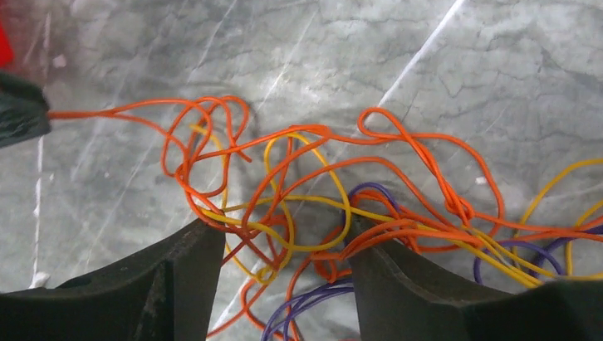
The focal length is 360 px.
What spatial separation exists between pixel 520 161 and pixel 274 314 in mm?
123

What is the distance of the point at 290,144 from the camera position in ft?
0.505

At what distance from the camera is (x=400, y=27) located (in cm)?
13.6

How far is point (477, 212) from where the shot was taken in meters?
0.139

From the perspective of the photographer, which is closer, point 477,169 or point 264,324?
point 477,169

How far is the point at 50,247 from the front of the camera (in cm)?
20.0

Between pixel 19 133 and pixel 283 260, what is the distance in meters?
0.110

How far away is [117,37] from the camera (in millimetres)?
167

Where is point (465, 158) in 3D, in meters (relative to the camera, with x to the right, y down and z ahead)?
(0.063, -0.005, 0.138)

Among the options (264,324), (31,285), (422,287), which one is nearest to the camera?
(422,287)

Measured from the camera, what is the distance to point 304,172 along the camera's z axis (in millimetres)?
155

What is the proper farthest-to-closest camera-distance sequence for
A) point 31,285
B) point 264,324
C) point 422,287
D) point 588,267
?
1. point 31,285
2. point 264,324
3. point 588,267
4. point 422,287

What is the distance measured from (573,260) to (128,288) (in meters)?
0.151

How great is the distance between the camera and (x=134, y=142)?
17.4 cm

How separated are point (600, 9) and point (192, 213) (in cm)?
17.8

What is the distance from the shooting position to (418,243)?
14.5cm

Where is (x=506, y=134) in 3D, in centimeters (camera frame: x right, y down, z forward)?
(7.6, -1.3, 13.3)

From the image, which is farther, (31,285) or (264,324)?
(31,285)

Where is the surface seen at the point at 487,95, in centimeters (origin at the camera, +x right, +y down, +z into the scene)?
(6.9, -2.8, 13.3)

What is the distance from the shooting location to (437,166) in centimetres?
14.0

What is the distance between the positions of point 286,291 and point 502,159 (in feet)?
0.350

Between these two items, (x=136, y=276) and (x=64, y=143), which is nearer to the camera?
(x=136, y=276)

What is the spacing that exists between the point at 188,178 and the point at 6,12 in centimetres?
13.0
